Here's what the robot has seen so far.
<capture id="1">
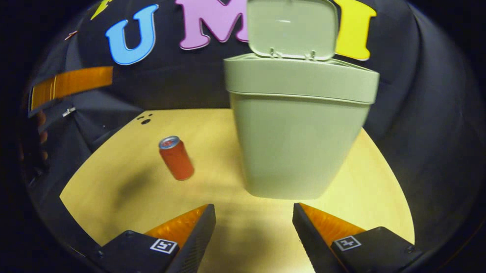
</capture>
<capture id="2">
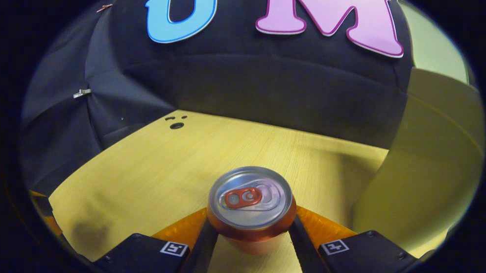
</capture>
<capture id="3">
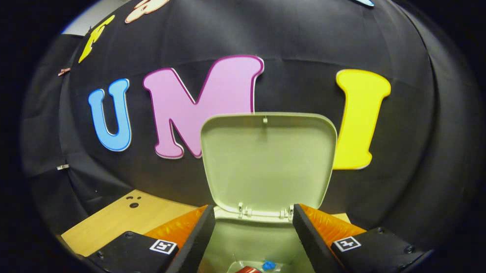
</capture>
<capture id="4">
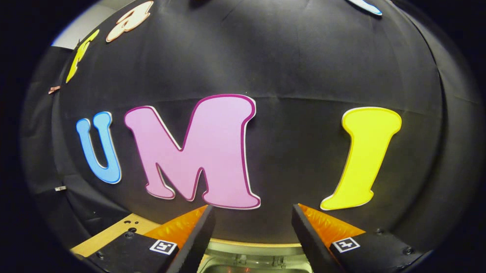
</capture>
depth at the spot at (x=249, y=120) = 30cm
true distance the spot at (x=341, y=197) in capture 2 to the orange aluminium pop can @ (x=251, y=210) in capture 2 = 28cm
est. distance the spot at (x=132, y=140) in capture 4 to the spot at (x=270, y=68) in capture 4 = 40cm
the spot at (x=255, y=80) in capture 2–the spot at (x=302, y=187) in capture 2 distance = 34cm
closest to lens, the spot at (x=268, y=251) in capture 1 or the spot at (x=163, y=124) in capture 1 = the spot at (x=268, y=251) in capture 1
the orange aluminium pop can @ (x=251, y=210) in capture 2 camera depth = 8cm
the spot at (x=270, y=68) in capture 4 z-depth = 26cm
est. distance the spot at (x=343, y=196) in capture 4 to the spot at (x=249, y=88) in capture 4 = 36cm
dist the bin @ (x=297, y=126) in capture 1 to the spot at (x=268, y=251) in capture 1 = 24cm
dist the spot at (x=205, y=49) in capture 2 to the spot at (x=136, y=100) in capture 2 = 47cm
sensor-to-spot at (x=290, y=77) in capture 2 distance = 37cm
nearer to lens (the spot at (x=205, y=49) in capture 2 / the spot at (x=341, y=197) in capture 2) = the spot at (x=341, y=197) in capture 2
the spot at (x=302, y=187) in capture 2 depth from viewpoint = 29cm
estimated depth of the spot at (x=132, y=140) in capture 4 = 36cm
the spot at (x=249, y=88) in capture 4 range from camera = 28cm
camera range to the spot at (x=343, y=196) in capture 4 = 31cm
